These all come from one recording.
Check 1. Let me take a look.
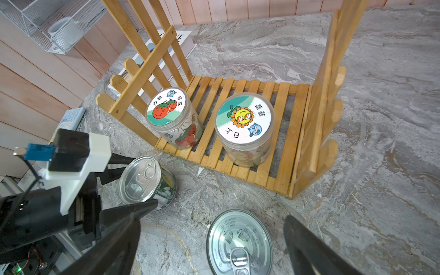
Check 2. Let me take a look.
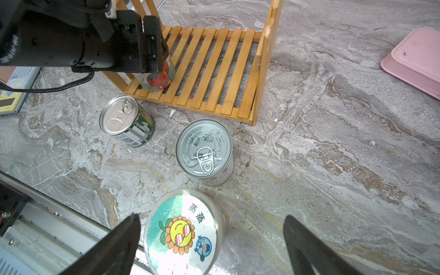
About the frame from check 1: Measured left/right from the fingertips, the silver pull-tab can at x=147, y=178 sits 103 mm to the left.
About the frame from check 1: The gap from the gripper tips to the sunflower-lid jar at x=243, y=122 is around 141 mm.
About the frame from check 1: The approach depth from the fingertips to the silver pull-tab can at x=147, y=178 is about 128 mm.
